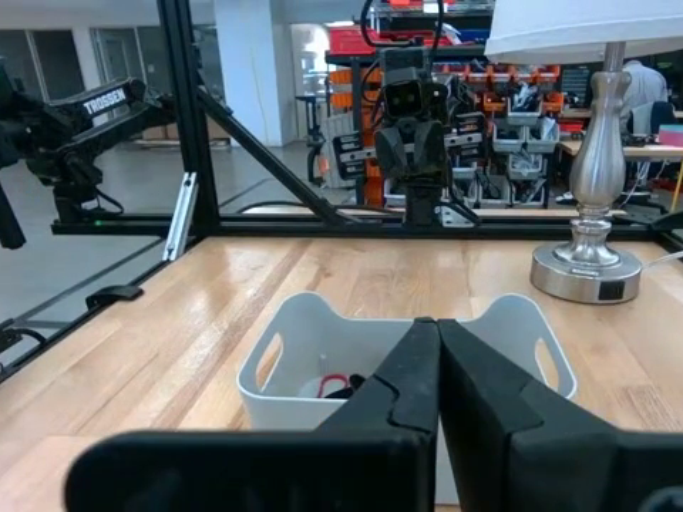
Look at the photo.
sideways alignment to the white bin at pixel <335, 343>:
5.4 cm to the left
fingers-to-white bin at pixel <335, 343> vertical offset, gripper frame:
13.6 cm down
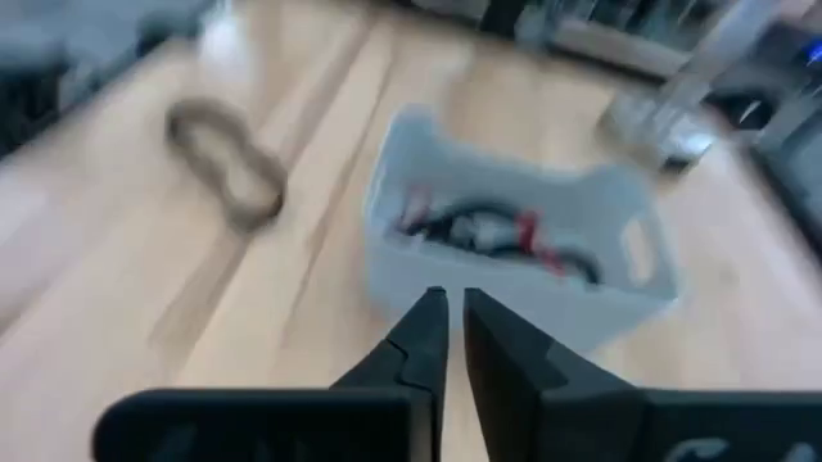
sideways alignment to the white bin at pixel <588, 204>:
12.7 cm to the right
